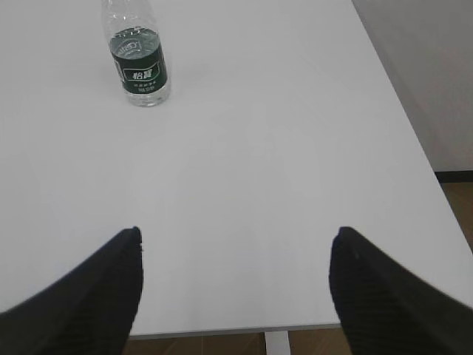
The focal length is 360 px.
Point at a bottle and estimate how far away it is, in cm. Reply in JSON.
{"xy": [128, 21], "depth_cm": 38.8}
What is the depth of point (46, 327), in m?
0.067
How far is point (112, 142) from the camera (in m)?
0.436
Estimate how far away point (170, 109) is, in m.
0.473
